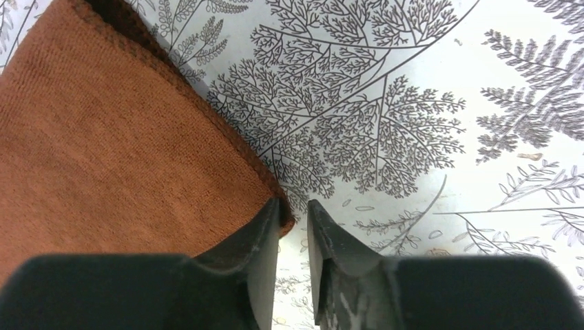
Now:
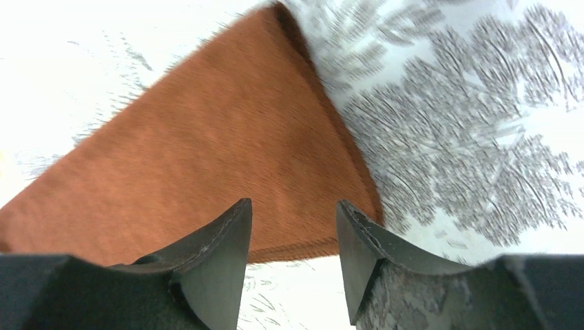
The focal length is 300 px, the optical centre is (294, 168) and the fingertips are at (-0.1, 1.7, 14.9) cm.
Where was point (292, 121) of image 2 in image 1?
[160, 120]
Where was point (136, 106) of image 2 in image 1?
out of view
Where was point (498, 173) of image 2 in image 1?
[376, 125]
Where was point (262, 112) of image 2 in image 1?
[123, 117]
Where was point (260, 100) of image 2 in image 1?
[117, 104]
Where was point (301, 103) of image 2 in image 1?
[162, 98]
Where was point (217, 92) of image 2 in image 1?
[64, 104]
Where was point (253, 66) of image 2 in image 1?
[88, 65]
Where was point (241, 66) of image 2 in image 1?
[73, 68]
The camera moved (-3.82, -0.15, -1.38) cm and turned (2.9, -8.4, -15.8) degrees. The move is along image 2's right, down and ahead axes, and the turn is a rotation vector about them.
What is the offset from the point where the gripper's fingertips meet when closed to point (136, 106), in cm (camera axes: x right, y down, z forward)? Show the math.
Same point in image 1: out of view, so can't triangulate
Depth by eye ≈ 21.6 cm
Right of the camera ≈ -11.5 cm
Down from the camera ≈ -4.6 cm
Offset = (right, down, depth) - fingertips = (-11.5, -4.6, 21.6) - (-0.1, 1.7, 14.9) = (-11.4, -6.3, 6.7) cm
Between the fingers? no
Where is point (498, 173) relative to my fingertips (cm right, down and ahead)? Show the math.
Same point in image 1: (376, 125)
Lens distortion: small
Without the rotation = (376, 125) rotated by (-2.9, 8.4, 15.8) degrees = (432, 170)
Shift in x = 432 - 498 = -66 px
Pixels from centre = 432 - 294 = 138 px
Depth = (focal length * move right - pixels from centre * move ahead) / shift = (300 * (-3.82) - 138 * (-1.38)) / (-66) = (-1146 - (-190.44)) / (-66) = -955.56 / (-66) = 14.5 cm
Right of the camera = (x - centre x) * depth / focal length = (498 - 294) * 14.5 / 300 = 9.9 cm
Down from the camera = (y - centre y) * depth / focal length = (173 - 168) * 14.5 / 300 = 0.2 cm
Offset = (right, down, depth) - fingertips = (9.9, 0.2, 14.5) - (-0.1, 1.7, 14.9) = (10.0, -1.5, -0.4) cm
Between the fingers? no
